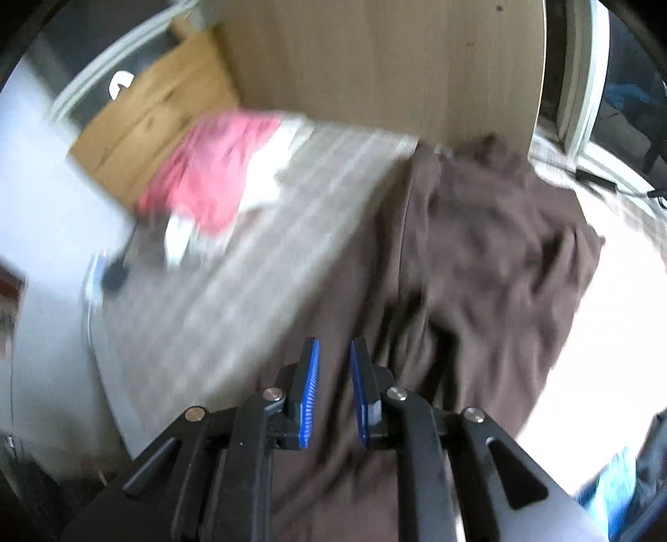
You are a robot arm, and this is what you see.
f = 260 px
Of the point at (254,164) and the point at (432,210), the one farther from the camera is the point at (254,164).
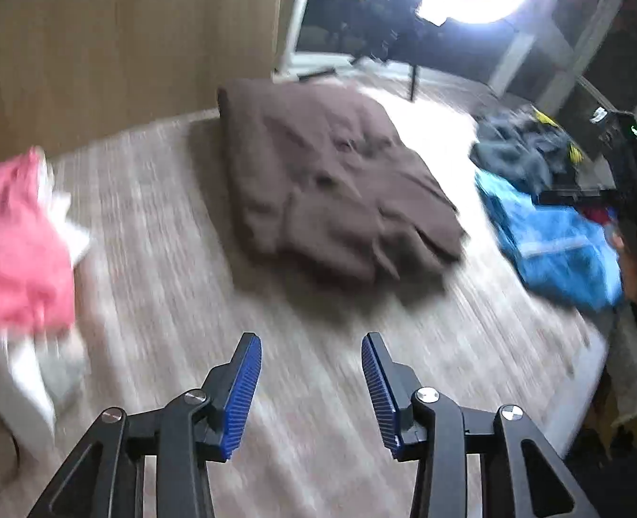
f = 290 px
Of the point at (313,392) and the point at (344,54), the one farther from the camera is the point at (344,54).
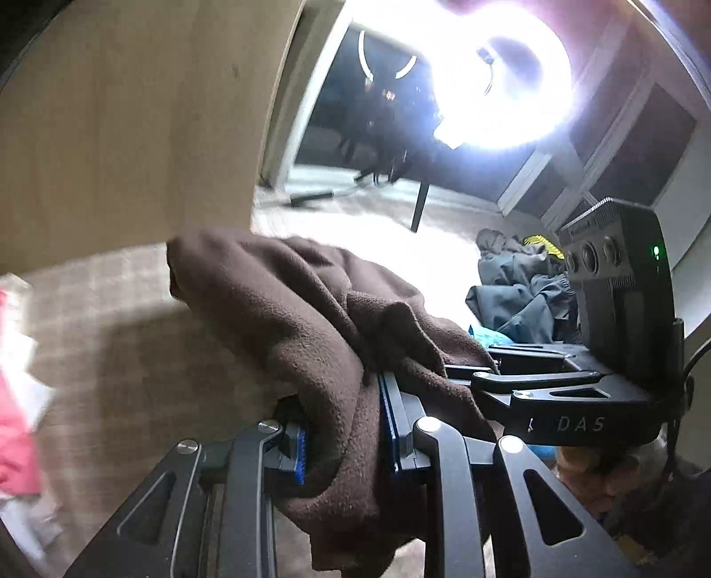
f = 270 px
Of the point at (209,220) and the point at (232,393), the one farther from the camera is the point at (209,220).
